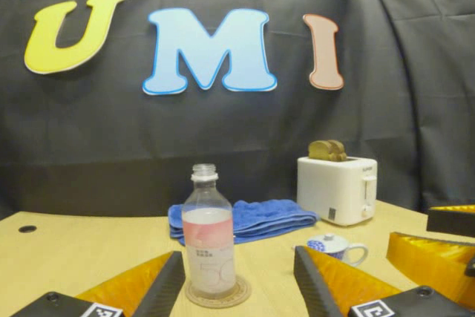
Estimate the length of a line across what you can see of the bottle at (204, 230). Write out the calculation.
Physical size: about 5.7 cm
Endpoints: (183, 232), (233, 229)
Size in pixels = sqrt((233 - 183)^2 + (232 - 229)^2) = 50 px
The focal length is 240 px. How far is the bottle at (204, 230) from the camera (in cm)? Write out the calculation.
Depth = focal length * physical size / size in pixels = 240 * 5.7 / 50 = 27.4 cm
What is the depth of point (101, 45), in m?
0.565
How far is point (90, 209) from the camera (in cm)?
58.4
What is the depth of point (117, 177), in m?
0.592
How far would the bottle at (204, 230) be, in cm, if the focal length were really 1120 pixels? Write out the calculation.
Depth = focal length * physical size / size in pixels = 1120 * 5.7 / 50 = 127.7 cm
